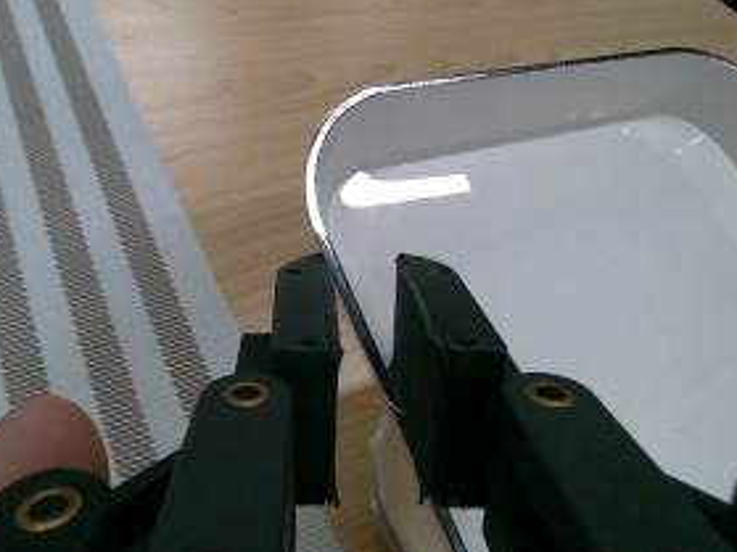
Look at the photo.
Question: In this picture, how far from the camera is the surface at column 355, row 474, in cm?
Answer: 17.0

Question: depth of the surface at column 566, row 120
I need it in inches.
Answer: 7.8

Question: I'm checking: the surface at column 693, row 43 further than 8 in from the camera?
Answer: yes

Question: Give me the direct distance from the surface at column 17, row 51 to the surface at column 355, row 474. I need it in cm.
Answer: 23.0

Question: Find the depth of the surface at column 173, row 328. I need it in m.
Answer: 0.180

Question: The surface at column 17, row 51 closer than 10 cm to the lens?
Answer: no

